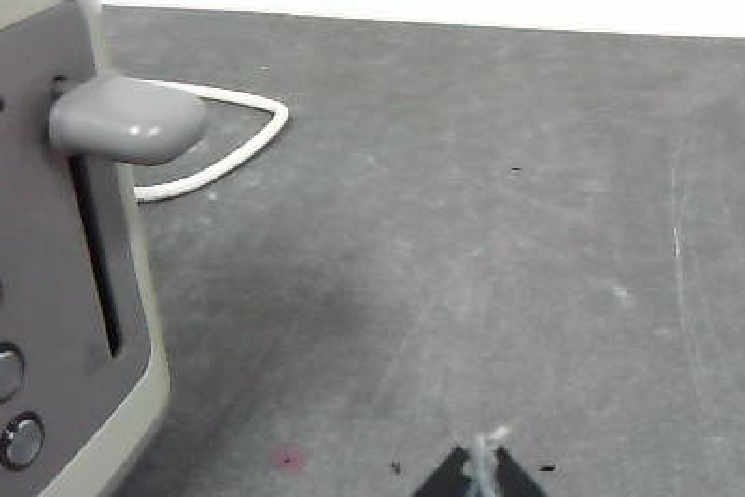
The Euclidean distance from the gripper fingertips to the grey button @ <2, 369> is 4.9 inches.
